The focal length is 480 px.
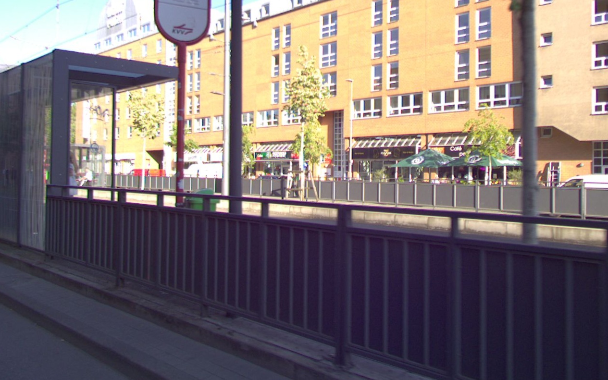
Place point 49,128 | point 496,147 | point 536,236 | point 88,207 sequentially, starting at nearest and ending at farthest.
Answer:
point 88,207
point 49,128
point 536,236
point 496,147

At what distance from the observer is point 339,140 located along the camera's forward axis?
1821 inches

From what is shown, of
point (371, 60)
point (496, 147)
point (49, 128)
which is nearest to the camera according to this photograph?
point (49, 128)

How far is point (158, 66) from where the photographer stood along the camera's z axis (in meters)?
7.28

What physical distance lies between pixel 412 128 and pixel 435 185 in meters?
23.9

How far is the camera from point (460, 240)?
1077cm

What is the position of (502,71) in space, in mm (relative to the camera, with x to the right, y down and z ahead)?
(14003, -8142, 33012)

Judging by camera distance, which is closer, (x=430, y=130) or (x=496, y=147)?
(x=496, y=147)

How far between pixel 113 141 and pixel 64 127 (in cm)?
71

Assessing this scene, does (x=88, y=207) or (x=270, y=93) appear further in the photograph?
(x=270, y=93)

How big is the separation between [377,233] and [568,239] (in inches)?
165

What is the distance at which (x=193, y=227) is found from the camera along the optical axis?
42.8 ft

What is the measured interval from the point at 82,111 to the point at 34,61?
1073 mm

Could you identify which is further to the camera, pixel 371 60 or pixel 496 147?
pixel 371 60

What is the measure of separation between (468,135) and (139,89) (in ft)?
80.2

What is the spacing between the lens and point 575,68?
29.2 metres

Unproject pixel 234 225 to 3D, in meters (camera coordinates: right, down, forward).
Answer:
(-1.93, 0.95, 13.50)

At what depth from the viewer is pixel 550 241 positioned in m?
10.2

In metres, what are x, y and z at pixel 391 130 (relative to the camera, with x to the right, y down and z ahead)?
(7.30, -4.76, 39.31)

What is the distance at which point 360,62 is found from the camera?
1632 inches

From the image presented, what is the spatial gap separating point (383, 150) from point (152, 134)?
776 inches

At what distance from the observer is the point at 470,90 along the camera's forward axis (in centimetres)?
3463

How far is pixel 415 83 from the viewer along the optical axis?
37.8 meters
